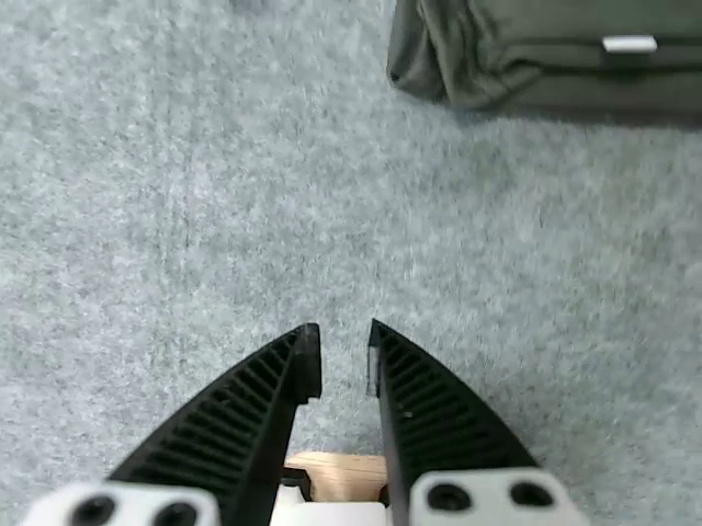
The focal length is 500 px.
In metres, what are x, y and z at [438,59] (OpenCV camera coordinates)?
(0.035, -0.070, 0.177)

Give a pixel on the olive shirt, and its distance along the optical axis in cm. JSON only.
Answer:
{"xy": [527, 55], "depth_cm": 17.8}

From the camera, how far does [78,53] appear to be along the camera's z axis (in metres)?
0.183

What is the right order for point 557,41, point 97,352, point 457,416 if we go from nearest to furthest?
point 457,416, point 557,41, point 97,352

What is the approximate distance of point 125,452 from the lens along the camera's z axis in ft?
0.778

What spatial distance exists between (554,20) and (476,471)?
0.161m

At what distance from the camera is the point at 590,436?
229mm

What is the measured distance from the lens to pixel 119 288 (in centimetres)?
21.0

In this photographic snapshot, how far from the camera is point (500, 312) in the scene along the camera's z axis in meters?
0.211

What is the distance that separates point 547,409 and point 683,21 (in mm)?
162

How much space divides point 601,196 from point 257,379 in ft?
0.517

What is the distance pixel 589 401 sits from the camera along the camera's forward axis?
0.733 feet

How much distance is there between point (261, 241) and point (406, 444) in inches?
5.05

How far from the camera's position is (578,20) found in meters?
0.175

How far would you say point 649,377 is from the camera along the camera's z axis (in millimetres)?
220

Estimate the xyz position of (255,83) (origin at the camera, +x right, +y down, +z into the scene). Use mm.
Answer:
(-31, -64, 185)

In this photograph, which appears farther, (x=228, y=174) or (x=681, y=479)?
(x=681, y=479)

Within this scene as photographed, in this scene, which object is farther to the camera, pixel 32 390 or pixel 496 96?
pixel 32 390
